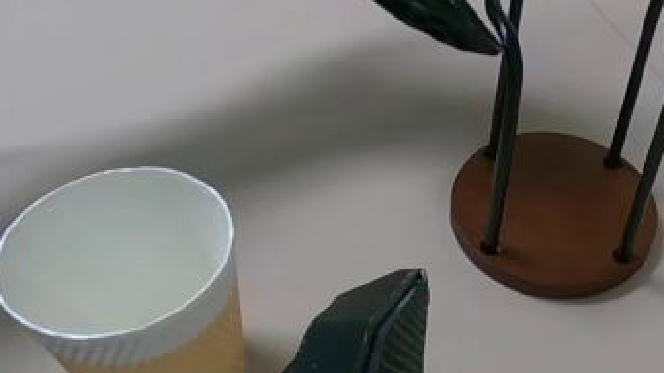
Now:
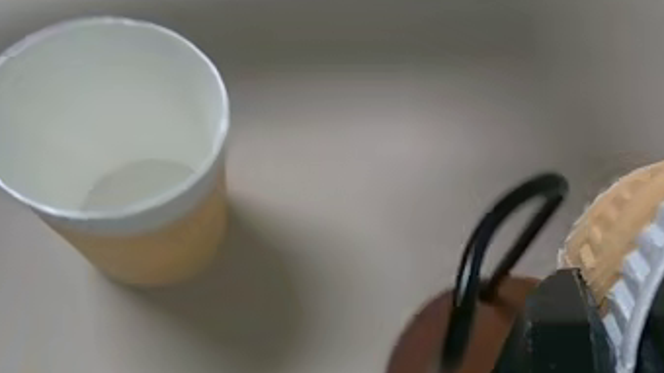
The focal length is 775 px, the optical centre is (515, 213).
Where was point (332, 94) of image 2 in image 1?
[321, 225]
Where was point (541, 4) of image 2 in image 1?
hidden
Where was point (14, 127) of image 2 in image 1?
[22, 289]
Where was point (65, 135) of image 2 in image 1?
[72, 301]
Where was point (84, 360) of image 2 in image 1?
out of view
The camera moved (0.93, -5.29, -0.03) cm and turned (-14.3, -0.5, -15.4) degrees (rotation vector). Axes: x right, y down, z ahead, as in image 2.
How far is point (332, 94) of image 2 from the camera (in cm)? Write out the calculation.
In image 1: (321, 225)
Lens distortion: small
With the camera's turn undone = (321, 225) rotated by (14.3, 0.5, 15.4) degrees = (352, -23)
Disparity in y = -23 − 94 = -117 px
Pixels from centre = -23 − 213 = -236 px
Depth = (focal length × move down − pixels from centre × move ahead) / disparity = (775 × (-5.29) − (-236) × (-0.03)) / (-117) = (-4099.75 − 7.08) / (-117) = -4106.83 / (-117) = 35.1 cm
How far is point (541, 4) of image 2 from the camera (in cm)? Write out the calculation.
In image 1: hidden, so can't triangulate
Depth ≈ 40.1 cm
